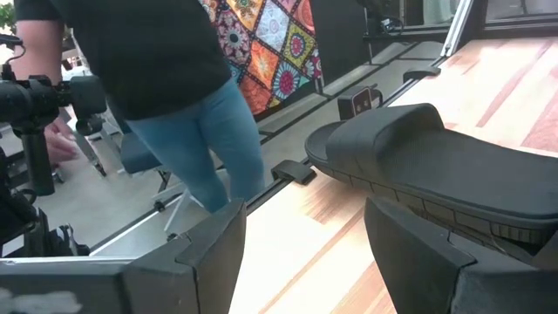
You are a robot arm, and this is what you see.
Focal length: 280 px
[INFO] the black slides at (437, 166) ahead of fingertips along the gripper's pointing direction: 12.2 cm.
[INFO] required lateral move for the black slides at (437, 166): Right.
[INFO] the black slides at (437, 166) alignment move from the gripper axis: 12.1 cm right and 3.3 cm down.
